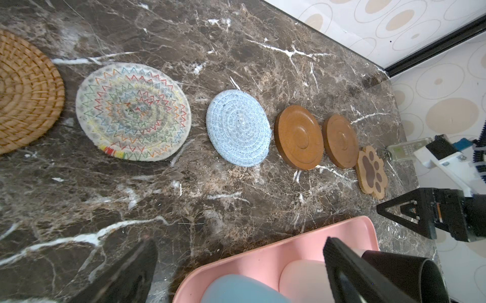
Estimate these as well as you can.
The paw coaster seen at (372, 177) is positioned to the gripper's right.
Along the tool axis, the paw coaster seen at (372, 177) sits beyond the tool tip by 261 millimeters.
